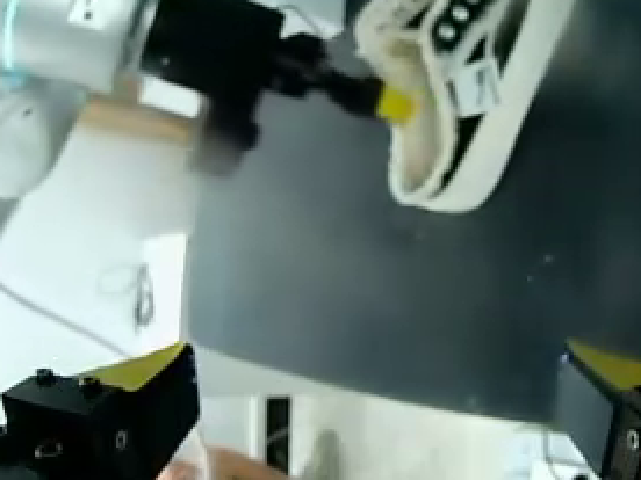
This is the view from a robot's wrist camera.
Is the distance from the camera to pixel (251, 342) greater than the distance to pixel (495, 68)? Reply YES or NO.

YES.

Is the distance from the camera to pixel (307, 49) greater than the distance to pixel (379, 467)? Reply YES or NO.

NO.

Is the distance from the camera to pixel (477, 471) greater than the distance to pixel (159, 33)? Reply YES or NO.

YES.

Tell me the distance from the camera to pixel (558, 244). (Unit: centimeters)

Roughly 29.0 cm.

What's the straight distance from pixel (251, 342) over to pixel (495, 68) (centimeters)?

It comes to 45.1 cm.

